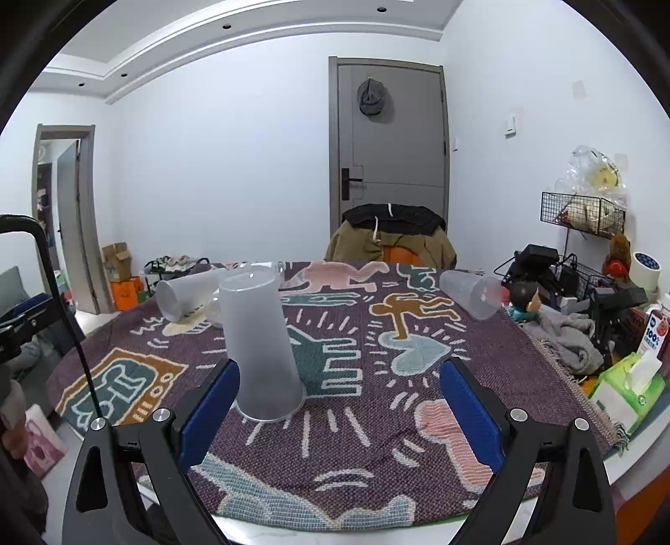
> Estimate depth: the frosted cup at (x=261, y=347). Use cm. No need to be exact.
23 centimetres
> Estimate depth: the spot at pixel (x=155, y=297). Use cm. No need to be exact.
47 centimetres
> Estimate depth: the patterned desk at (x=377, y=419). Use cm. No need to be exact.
24 centimetres
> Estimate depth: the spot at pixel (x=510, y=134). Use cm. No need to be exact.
84 centimetres
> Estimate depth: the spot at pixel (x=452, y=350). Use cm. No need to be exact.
36 centimetres
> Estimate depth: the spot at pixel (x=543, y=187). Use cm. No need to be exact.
70 centimetres
